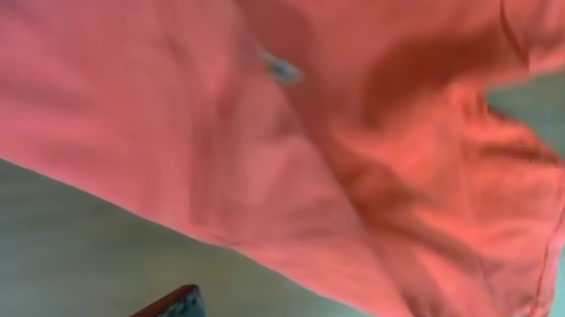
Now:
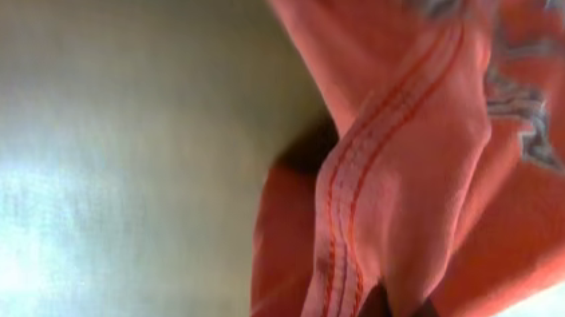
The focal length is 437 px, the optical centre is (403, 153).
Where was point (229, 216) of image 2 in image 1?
out of view
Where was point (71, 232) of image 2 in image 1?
out of view
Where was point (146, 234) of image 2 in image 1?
out of view
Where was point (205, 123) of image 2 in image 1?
out of view
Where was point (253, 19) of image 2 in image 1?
out of view
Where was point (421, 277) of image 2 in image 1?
on the gripper
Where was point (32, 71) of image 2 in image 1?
out of view
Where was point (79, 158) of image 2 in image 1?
out of view
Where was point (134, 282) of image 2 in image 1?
out of view
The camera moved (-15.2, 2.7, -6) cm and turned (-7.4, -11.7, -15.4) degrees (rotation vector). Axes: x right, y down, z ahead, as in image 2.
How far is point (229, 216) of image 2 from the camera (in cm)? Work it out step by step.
Same point in image 1: out of view, so can't triangulate
Depth by eye ≈ 26.6 cm
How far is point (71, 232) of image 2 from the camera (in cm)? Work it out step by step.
Same point in image 1: out of view, so can't triangulate
Depth by eye ≈ 25.4 cm
